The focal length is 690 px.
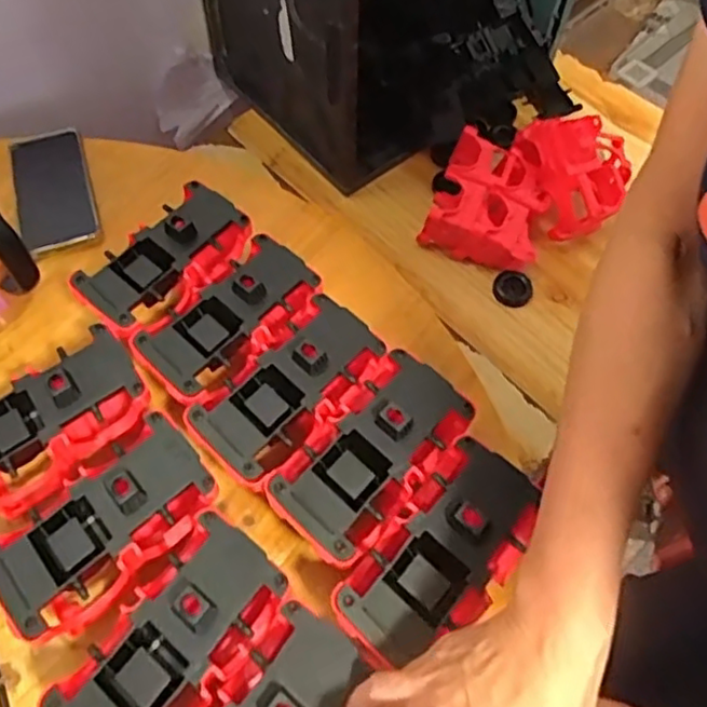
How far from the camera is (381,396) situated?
53.4 cm

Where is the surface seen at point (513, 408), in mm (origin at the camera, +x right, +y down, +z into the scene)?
(180, 59, 825)

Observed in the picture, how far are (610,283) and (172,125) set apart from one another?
0.866 m

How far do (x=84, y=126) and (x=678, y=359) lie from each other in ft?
2.851

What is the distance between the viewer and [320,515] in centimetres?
49.8

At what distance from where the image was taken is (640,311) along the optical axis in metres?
0.373

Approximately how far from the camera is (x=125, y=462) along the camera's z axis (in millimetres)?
499

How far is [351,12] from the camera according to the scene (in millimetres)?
684

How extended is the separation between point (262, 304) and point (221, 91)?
656mm

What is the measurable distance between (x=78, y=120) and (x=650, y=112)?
866 millimetres

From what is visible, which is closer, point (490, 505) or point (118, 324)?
point (490, 505)

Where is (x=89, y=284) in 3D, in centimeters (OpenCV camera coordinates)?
(-22.3, -5.8, 56.9)

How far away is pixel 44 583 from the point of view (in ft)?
1.533

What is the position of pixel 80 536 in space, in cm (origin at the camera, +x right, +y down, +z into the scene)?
(-18.8, 12.4, 48.9)

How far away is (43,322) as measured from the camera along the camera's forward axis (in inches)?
25.54

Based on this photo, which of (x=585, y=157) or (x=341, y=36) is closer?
(x=341, y=36)

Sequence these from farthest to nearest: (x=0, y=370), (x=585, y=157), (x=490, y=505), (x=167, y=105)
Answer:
(x=167, y=105) > (x=585, y=157) > (x=0, y=370) > (x=490, y=505)

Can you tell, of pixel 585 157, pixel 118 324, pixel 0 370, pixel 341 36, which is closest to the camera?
pixel 118 324

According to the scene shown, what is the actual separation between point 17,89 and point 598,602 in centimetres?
84.9

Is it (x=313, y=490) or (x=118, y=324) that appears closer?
(x=313, y=490)

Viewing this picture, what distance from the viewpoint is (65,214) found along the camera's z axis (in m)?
0.780

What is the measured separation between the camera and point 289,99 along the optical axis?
903 mm

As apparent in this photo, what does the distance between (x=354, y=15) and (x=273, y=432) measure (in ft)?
1.466
